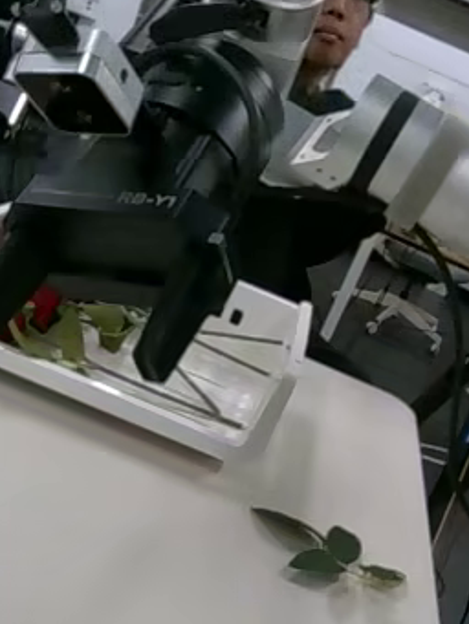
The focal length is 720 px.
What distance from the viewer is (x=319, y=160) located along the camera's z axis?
1.551 ft

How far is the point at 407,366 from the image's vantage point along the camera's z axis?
12.039ft

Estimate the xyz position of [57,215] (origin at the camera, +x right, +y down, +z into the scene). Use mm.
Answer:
(-86, -46, 359)

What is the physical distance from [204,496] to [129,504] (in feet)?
0.261

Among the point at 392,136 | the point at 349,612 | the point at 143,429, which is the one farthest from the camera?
the point at 143,429

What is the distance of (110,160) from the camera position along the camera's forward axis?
371 mm

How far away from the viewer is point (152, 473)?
0.652 m

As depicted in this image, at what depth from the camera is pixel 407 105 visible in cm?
45.5

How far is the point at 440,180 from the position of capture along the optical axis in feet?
1.500

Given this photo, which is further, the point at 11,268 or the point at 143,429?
the point at 143,429

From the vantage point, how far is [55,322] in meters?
0.767

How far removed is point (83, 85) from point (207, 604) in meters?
0.378

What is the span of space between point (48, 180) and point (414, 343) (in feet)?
12.797

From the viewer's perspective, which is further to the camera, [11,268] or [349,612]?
[349,612]

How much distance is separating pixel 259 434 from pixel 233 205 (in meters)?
0.336

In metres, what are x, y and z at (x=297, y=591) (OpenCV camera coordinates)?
(0.052, 0.230, 0.566)

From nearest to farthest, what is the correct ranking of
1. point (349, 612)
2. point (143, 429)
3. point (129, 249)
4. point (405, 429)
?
point (129, 249) < point (349, 612) < point (143, 429) < point (405, 429)

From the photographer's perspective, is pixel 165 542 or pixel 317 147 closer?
pixel 317 147

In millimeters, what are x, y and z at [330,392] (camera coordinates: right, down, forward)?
(134, 113, 991)

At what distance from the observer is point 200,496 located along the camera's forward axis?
64.4 cm

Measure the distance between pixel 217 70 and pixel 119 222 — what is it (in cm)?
10.6

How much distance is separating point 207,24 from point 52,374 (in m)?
0.378

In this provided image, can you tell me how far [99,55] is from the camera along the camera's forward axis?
0.305 m
